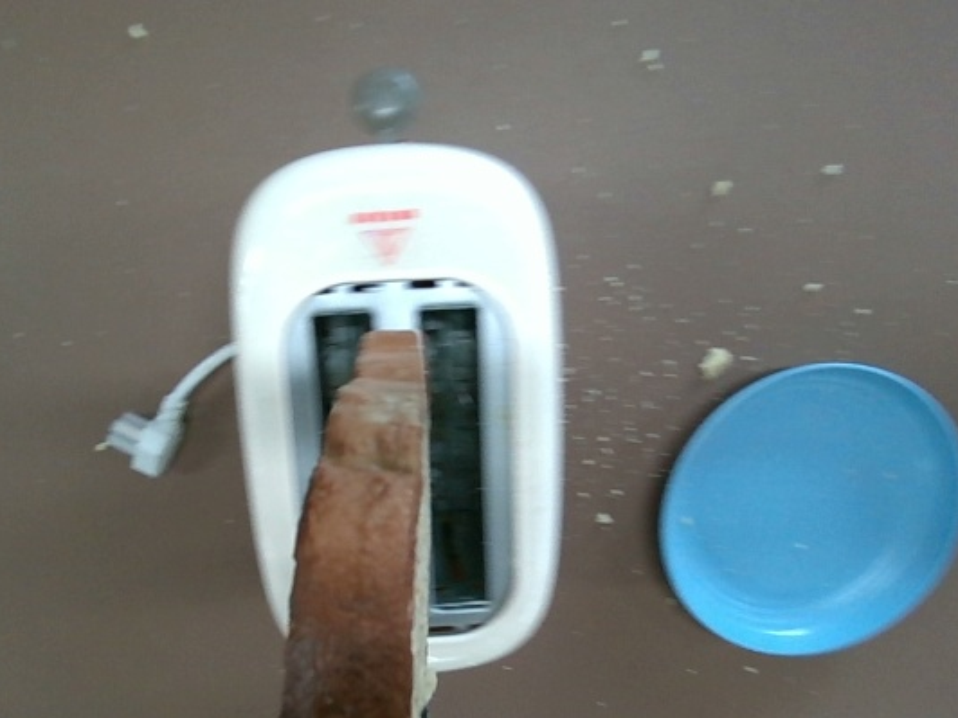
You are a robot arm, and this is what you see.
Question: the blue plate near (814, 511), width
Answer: Around 198 millimeters

